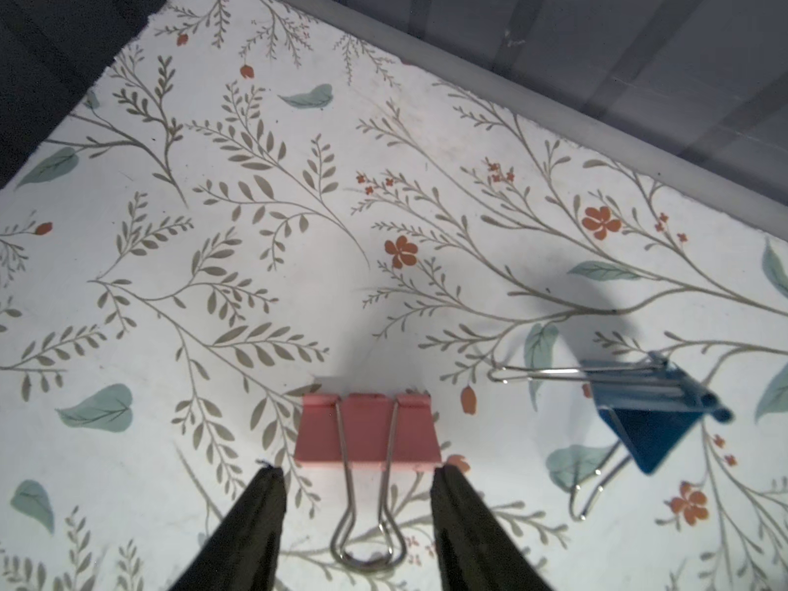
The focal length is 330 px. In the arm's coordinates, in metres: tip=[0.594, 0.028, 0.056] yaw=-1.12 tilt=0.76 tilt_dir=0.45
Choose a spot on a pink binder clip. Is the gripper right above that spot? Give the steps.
Pink binder clip: pixel (367, 429)
Where the gripper would land: (353, 471)
Gap right in the image: about 0.005 m
Gap up in the image: about 0.011 m
Image right, in the arm's axes = (cos(yaw), sin(yaw)) = (cos(-1.12), sin(-1.12)) = (0.436, -0.900)
Image up, in the arm's axes = (-sin(yaw), cos(yaw)) = (0.900, 0.436)
Move = gap right * image right + gap up * image up = 0.005 * (0.436, -0.900) + 0.011 * (0.900, 0.436) = (0.012, 0.000) m
New position = tip + move = (0.594, 0.028) + (0.012, 0.000) = (0.606, 0.028) m
Length of the move = sqrt(0.012^2 + 0.000^2) = 0.012 m
Lined up (within 0.02 m)? 0.012 < 0.02, so yes
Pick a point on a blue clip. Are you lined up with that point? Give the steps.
Blue clip: pixel (648, 424)
Where the gripper would land: (353, 471)
Gap right in the image: about 0.083 m
Gap up in the image: about 0.014 m
Image right, in the arm's axes = (cos(yaw), sin(yaw)) = (cos(-1.12), sin(-1.12)) = (0.436, -0.900)
Image up, in the arm's axes = (-sin(yaw), cos(yaw)) = (0.900, 0.436)
Move = gap right * image right + gap up * image up = 0.083 * (0.436, -0.900) + 0.014 * (0.900, 0.436) = (0.049, -0.069) m
New position = tip + move = (0.594, 0.028) + (0.049, -0.069) = (0.643, -0.041) m
Length of the move = sqrt(0.049^2 + (-0.069)^2) = 0.085 m
Lined up (within 0.02 m)? 0.085 >= 0.02, so no
